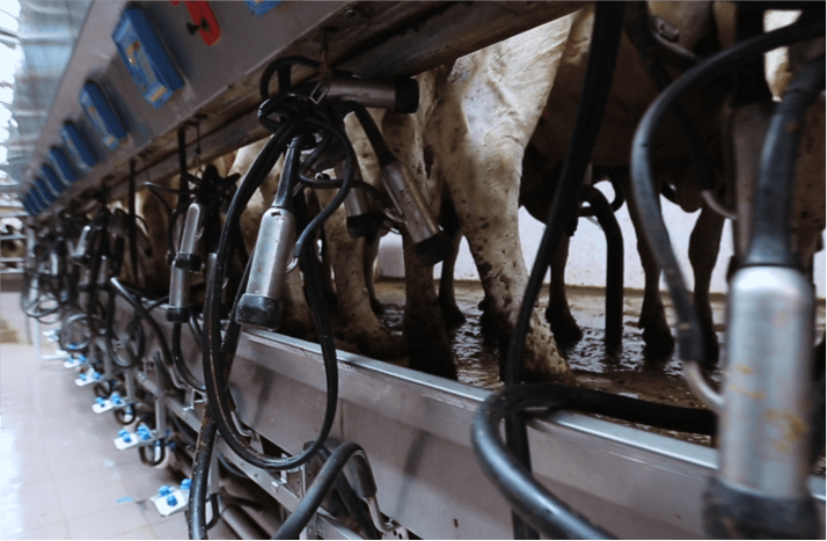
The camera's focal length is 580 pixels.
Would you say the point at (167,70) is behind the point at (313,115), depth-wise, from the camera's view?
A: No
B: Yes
B
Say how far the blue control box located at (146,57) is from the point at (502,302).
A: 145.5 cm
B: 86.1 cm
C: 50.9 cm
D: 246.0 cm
B
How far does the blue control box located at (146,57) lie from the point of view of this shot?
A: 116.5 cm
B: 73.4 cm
A
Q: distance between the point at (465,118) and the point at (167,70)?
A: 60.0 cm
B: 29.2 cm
A
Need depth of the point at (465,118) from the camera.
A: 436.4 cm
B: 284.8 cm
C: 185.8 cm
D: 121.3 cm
D
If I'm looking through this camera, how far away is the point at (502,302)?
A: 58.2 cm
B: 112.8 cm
B
